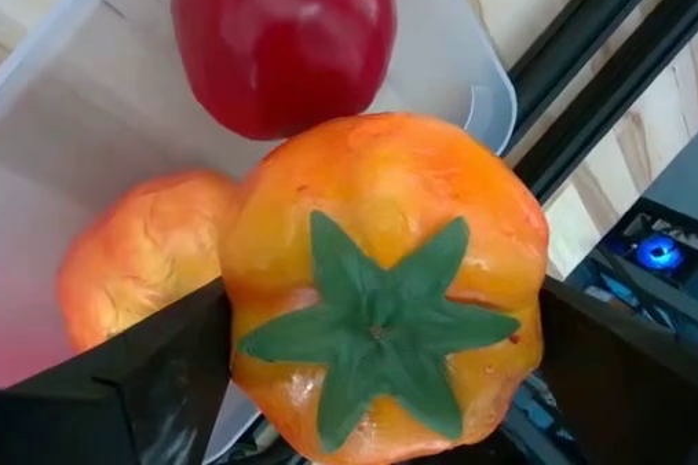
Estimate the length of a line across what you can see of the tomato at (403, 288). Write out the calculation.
True span ≈ 6.0 cm
Edges: (226, 288), (537, 288)
Apparent span = 537 − 226 = 311 px
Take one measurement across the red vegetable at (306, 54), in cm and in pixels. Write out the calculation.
True span ≈ 5.8 cm
Edges: (182, 54), (390, 54)
Apparent span = 390 − 182 = 208 px
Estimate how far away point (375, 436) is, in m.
0.081
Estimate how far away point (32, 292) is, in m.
0.175
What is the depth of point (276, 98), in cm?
12.3
